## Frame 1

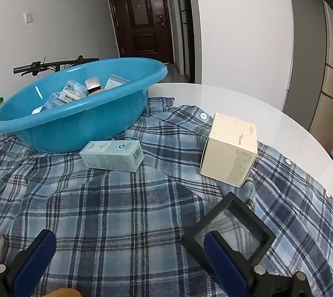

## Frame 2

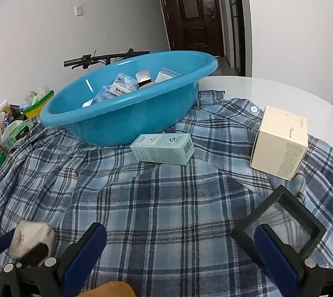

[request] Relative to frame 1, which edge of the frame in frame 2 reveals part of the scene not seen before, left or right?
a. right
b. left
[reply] b. left
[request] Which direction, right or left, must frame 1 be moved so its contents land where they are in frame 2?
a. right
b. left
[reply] a. right
